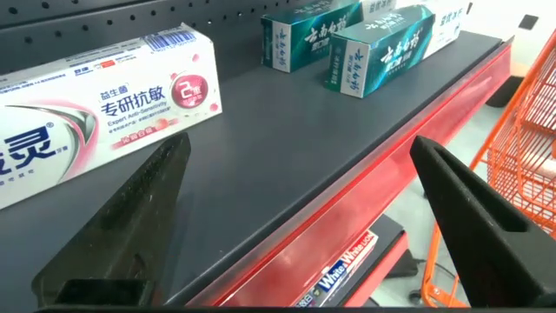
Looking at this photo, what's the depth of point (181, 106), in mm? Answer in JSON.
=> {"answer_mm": 237}
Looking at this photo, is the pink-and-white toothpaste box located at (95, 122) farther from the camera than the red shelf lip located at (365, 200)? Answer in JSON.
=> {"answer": false}
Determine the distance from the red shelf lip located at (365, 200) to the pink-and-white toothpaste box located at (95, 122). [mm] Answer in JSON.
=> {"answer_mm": 213}
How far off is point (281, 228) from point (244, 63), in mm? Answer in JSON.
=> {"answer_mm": 219}
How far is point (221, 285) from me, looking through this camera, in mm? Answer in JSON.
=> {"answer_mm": 160}
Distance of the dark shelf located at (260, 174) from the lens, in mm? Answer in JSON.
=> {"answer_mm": 216}
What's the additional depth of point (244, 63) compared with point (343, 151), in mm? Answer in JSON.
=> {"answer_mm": 96}
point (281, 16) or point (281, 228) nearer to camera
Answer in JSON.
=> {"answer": "point (281, 228)"}
